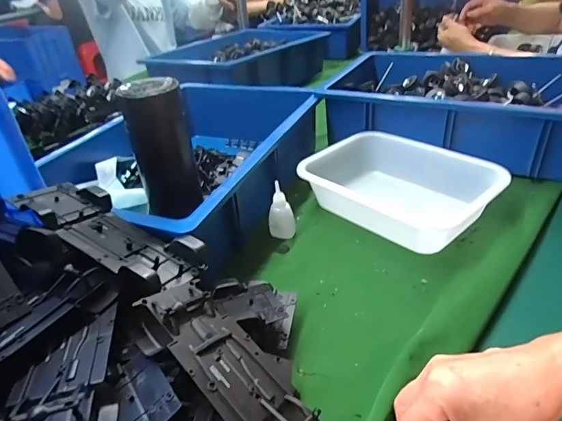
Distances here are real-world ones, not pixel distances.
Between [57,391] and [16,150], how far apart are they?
25.6cm

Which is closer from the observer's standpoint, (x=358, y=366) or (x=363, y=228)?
(x=358, y=366)

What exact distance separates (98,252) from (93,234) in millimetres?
30

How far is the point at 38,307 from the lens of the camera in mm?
348

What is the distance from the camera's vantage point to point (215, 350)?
32.6 centimetres

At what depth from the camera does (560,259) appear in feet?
1.961

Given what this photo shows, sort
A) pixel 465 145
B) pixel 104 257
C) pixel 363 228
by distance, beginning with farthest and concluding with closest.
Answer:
pixel 465 145 → pixel 363 228 → pixel 104 257

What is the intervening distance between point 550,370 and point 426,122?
45.7cm

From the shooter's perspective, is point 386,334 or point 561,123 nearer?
point 386,334

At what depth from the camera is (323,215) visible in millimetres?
609

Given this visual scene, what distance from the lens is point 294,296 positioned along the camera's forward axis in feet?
1.456

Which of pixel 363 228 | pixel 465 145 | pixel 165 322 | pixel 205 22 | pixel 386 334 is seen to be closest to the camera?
pixel 165 322

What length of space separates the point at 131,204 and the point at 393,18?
112.7cm

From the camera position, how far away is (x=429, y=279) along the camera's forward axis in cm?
47.8

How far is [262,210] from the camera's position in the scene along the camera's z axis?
56.5 cm

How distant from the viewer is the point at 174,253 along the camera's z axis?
408mm

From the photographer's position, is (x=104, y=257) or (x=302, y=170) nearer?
(x=104, y=257)

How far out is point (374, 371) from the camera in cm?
38.6

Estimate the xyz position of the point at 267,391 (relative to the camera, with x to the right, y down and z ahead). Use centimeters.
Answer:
(-1.0, 13.8, 31.9)

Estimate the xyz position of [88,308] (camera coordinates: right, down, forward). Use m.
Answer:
(-0.164, 0.084, 0.356)

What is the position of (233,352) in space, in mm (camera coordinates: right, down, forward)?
(-38, 114, 333)

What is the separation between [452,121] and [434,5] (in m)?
0.840

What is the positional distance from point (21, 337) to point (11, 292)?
44mm
